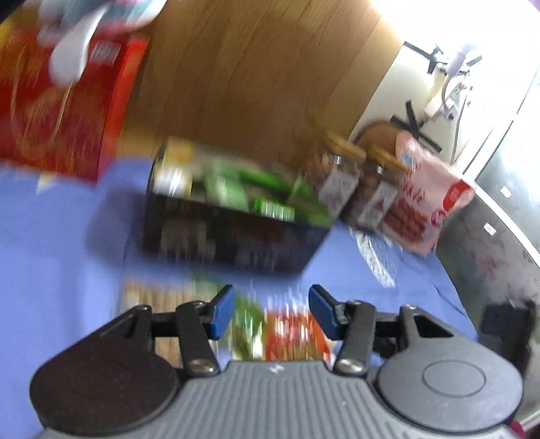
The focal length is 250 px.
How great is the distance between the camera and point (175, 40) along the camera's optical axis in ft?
0.879

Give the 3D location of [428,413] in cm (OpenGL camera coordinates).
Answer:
(3.4, -4.0, -3.7)

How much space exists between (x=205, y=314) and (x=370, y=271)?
0.363 m

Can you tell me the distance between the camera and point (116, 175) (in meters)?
0.296

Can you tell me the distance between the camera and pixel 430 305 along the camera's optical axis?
1.289ft

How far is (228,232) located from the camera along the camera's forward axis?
242 mm

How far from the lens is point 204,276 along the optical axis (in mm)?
247

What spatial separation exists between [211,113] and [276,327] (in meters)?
0.334

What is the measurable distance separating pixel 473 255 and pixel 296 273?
571 millimetres

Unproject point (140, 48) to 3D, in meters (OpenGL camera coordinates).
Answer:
(-0.171, 0.232, -0.218)

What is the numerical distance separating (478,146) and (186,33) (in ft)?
2.526

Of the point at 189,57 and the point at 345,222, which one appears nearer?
the point at 189,57

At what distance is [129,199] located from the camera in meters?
0.275

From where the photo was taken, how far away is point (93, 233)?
0.700 ft

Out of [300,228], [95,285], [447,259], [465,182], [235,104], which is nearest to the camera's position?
[95,285]

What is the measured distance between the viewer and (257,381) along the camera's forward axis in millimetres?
52

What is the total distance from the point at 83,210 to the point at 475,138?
902 mm

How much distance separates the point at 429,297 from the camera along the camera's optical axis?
40.9cm

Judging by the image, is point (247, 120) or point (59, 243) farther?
point (247, 120)

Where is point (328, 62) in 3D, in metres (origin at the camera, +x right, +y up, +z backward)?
(0.088, 0.286, -0.349)

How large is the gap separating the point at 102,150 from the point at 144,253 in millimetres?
146

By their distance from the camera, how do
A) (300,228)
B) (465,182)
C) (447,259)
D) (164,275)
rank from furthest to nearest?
(447,259)
(465,182)
(300,228)
(164,275)

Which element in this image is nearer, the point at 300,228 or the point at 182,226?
the point at 182,226
